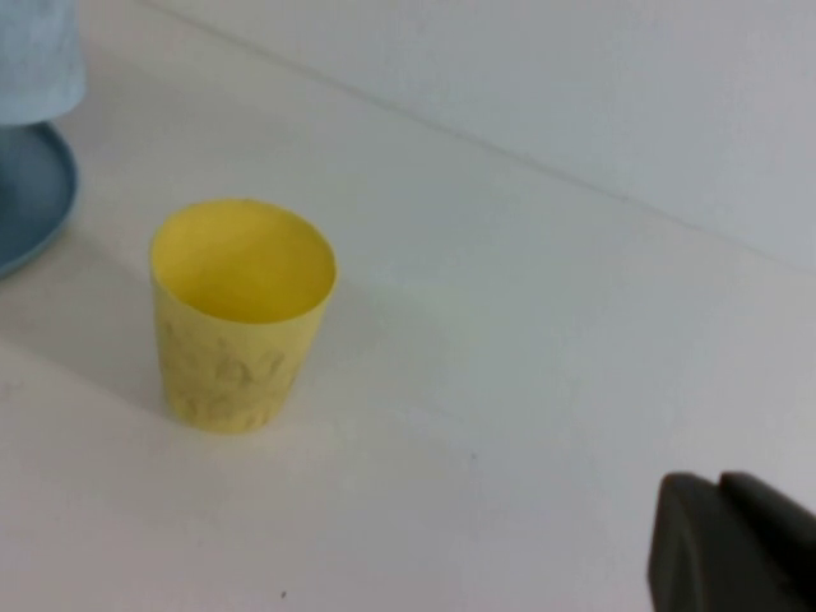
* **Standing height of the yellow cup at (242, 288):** 8.6 cm
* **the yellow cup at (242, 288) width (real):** 6.4 cm
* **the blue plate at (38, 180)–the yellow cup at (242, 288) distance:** 15.9 cm
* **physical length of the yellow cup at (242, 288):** 10.4 cm
